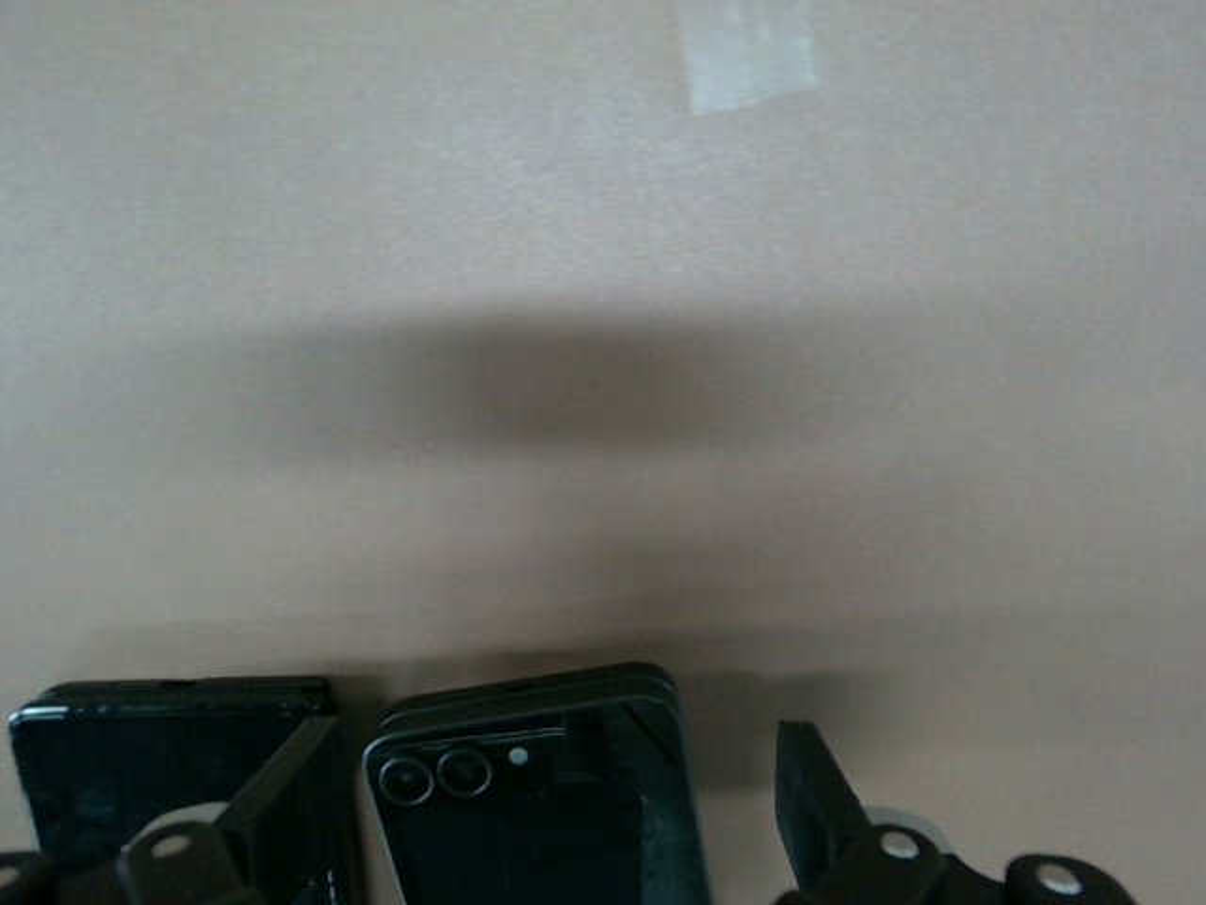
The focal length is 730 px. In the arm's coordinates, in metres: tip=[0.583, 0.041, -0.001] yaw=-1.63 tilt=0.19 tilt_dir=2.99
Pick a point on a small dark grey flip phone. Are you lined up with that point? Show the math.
Small dark grey flip phone: pixel (537, 802)
Spot straight below the gripper: (563, 736)
Error right in the picture ~ -0.005 m
Error up in the picture ~ -0.010 m
Picture right, in the arm's axes = (cos(yaw), sin(yaw)) = (cos(-1.63), sin(-1.63)) = (-0.059, -0.998)
Picture up, in the arm's axes = (-sin(yaw), cos(yaw)) = (0.998, -0.059)
Move = error right * picture right + error up * picture up = -0.005 * (-0.059, -0.998) + (-0.010) * (0.998, -0.059) = (-0.010, 0.006) m
Target = tip + move = (0.583, 0.041) + (-0.010, 0.006) = (0.573, 0.047) m
Length of the move = sqrt((-0.010)**2 + 0.006**2) = 0.012 m
Lined up (within 0.02 m)? 0.012 < 0.02, so yes
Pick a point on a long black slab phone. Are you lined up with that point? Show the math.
Long black slab phone: pixel (179, 773)
Spot straight below the gripper: (563, 736)
Error right in the picture ~ -0.089 m
Error up in the picture ~ -0.008 m
Picture right, in the arm's axes = (cos(yaw), sin(yaw)) = (cos(-1.63), sin(-1.63)) = (-0.059, -0.998)
Picture up, in the arm's axes = (-sin(yaw), cos(yaw)) = (0.998, -0.059)
Move = error right * picture right + error up * picture up = -0.089 * (-0.059, -0.998) + (-0.008) * (0.998, -0.059) = (-0.003, 0.089) m
Target = tip + move = (0.583, 0.041) + (-0.003, 0.089) = (0.580, 0.130) m
Length of the move = sqrt((-0.003)**2 + 0.089**2) = 0.089 m
Lined up (within 0.02 m)? 0.089 >= 0.02, so no
